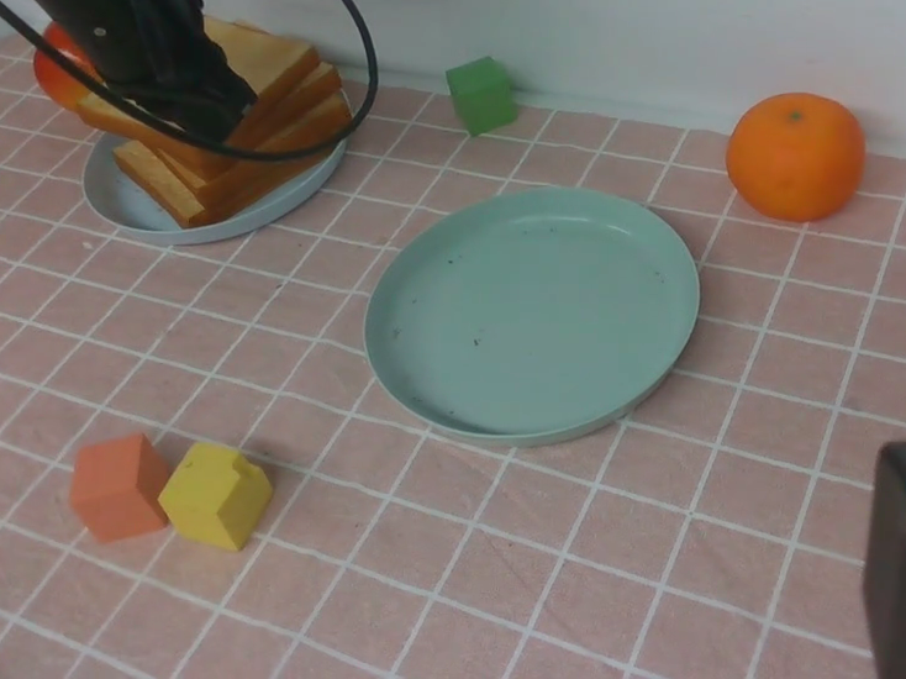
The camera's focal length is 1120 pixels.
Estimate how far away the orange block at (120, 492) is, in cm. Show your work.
Real size: about 4.9 cm
Edges: (108, 441), (132, 536)
Size in pixels = sqrt((132 - 108)^2 + (536 - 441)^2) = 98 px
Distance from the camera = focal length * real size / size in pixels = 1120 * 4.9 / 98 = 56.0 cm
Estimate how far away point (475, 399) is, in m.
0.592
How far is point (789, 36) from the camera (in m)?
0.668
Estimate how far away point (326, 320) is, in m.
0.661
